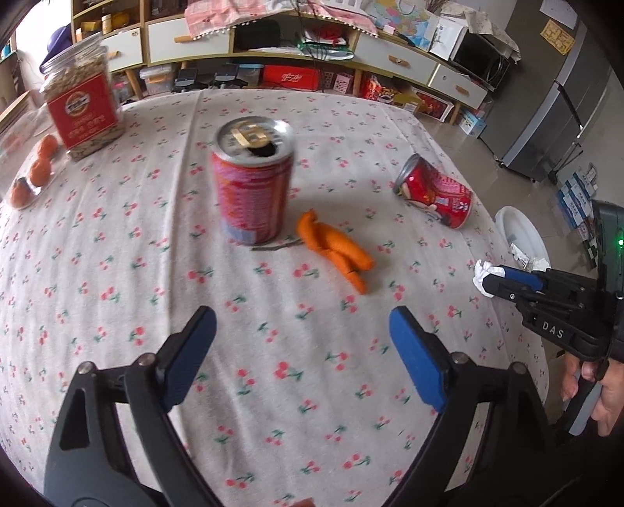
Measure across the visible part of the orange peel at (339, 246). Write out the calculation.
Actual size ~ 2.4 cm
Edges: (328, 260), (348, 237)
Size in pixels = sqrt((348 - 328)**2 + (260 - 237)**2) = 30 px
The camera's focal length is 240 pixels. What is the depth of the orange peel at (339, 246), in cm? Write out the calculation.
Depth = focal length * actual size / size in pixels = 240 * 2.4 / 30 = 19.2 cm
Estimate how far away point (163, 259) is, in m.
0.16
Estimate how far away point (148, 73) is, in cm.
69.8
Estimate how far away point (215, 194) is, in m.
0.20
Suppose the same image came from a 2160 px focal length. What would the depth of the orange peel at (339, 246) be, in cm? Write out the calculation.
Depth = focal length * actual size / size in pixels = 2160 * 2.4 / 30 = 172.8 cm
